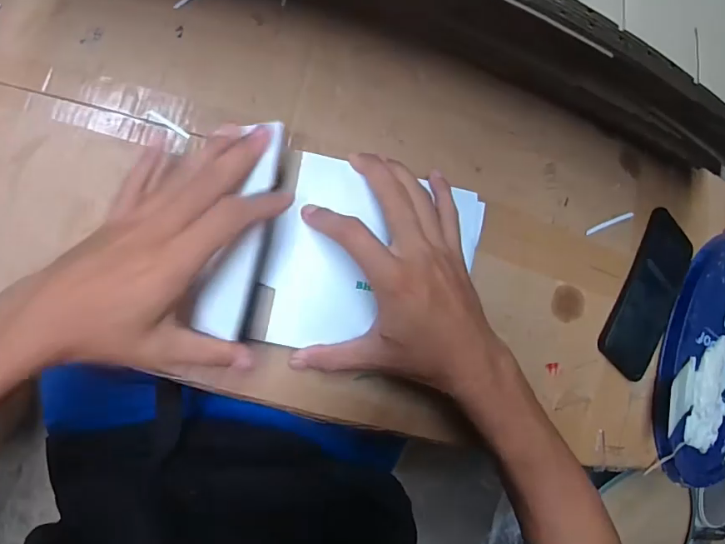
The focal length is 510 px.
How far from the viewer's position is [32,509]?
3.340 ft

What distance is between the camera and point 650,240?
48.3 cm

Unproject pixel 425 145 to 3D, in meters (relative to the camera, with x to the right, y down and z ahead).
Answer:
(0.054, -0.101, 0.412)

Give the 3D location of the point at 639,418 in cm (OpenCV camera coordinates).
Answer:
(31.0, 16.0, 48.4)

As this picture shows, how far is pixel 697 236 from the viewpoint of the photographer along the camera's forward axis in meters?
0.507

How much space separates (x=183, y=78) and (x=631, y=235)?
17.61 inches

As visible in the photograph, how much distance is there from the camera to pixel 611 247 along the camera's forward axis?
466 millimetres

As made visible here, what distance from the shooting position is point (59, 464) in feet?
1.493

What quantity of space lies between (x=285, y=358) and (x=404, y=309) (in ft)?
0.325

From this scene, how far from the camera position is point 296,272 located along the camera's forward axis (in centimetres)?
36.7

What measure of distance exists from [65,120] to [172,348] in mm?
200

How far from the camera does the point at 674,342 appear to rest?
48.0 cm

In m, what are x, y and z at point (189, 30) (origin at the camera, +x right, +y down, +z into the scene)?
(-0.131, -0.192, 0.356)

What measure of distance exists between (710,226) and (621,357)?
0.220 m

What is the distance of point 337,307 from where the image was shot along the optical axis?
376 mm

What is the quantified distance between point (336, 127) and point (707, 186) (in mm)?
483

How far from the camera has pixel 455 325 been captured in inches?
13.41
